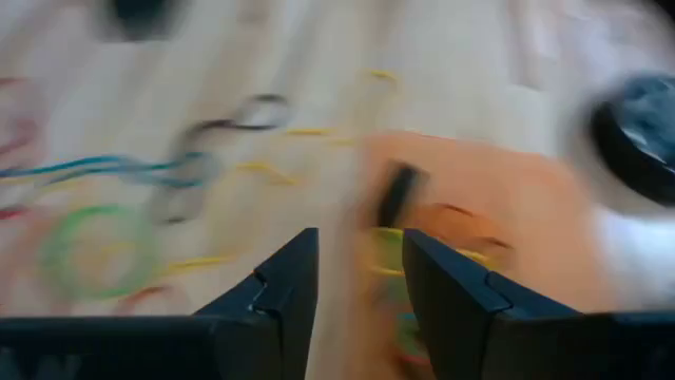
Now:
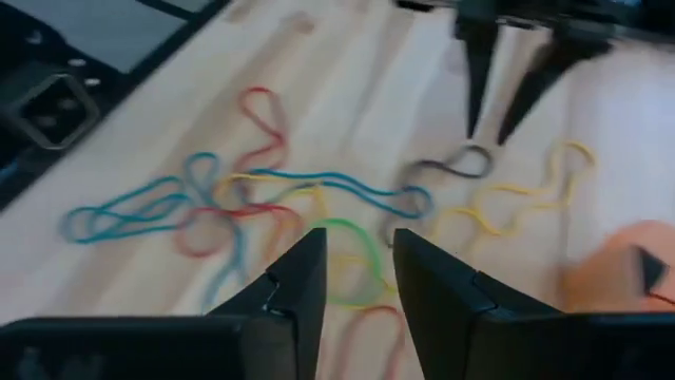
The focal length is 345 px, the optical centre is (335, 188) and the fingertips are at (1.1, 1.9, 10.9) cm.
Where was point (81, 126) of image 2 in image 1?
out of view
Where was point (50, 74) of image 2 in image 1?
out of view
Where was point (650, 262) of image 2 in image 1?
[406, 174]
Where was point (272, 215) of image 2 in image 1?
[19, 219]
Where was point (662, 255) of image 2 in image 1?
[422, 165]
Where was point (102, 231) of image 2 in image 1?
out of view
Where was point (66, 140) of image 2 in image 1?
out of view
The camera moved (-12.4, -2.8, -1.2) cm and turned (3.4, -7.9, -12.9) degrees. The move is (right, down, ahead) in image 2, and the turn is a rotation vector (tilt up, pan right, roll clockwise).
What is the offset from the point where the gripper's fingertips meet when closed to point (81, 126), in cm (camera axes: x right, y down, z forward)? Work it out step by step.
In image 1: out of view, so can't triangulate
Depth ≈ 25.6 cm
Right of the camera ≈ -19.1 cm
Down from the camera ≈ -4.6 cm
Offset = (right, down, depth) - fingertips = (-19.1, -4.6, 25.6) - (1.1, 1.9, 10.9) = (-20.2, -6.5, 14.7) cm
Between the fingers? no
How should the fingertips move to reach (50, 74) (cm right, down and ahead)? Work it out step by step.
In image 1: out of view, so can't triangulate
Depth ≈ 22.7 cm
Right of the camera ≈ -19.1 cm
Down from the camera ≈ -7.6 cm
Offset = (right, down, depth) - fingertips = (-19.1, -7.6, 22.7) - (1.1, 1.9, 10.9) = (-20.2, -9.5, 11.8) cm
Between the fingers? no
